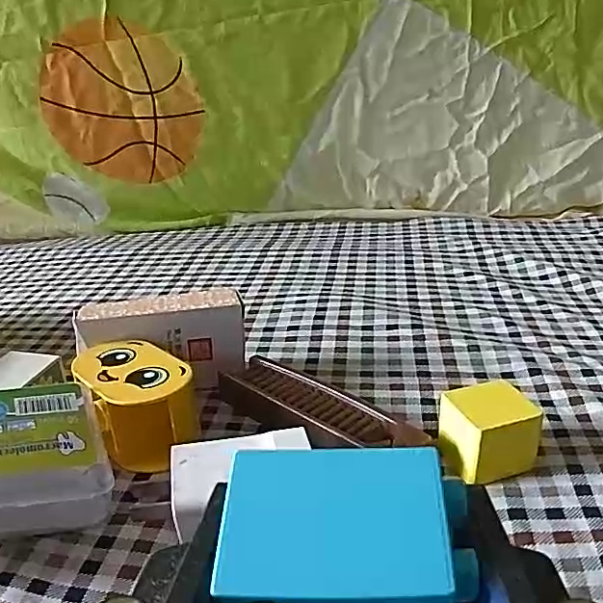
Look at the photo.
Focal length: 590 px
The z-distance from the camera to the yellow cube is 19.5 cm.
The physical width of the yellow cube comes out to 3.8 cm.
A straight line from the blue block at (336, 572) to the yellow cube at (491, 429) would be 12.0 cm long.
